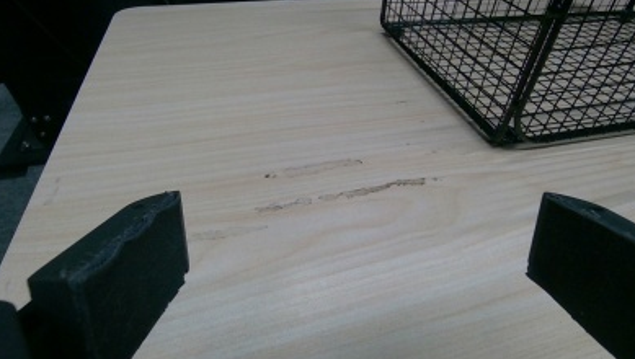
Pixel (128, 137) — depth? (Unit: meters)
The z-distance from the camera to pixel (128, 137) is 0.233 m.
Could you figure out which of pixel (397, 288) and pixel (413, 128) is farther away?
Looking at pixel (397, 288) and pixel (413, 128), the one further back is pixel (413, 128).
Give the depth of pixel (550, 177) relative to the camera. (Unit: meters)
Relative to the camera, pixel (550, 177) sits at a depth of 0.204 m.
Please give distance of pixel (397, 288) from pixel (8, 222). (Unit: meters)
The Euclidean distance from pixel (397, 288) to pixel (8, 222) measures 1.264 m.
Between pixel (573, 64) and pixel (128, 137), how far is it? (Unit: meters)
Pixel (128, 137) and pixel (573, 64) are 0.370 m apart.
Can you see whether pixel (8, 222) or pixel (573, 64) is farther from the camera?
In terms of distance to the camera, between pixel (8, 222) and pixel (573, 64) the larger belongs to pixel (8, 222).
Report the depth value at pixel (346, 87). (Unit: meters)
The camera depth at pixel (346, 87) is 0.284 m.
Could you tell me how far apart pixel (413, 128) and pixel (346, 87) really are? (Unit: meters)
distance from pixel (413, 128) to pixel (346, 87) is roughly 0.072 m
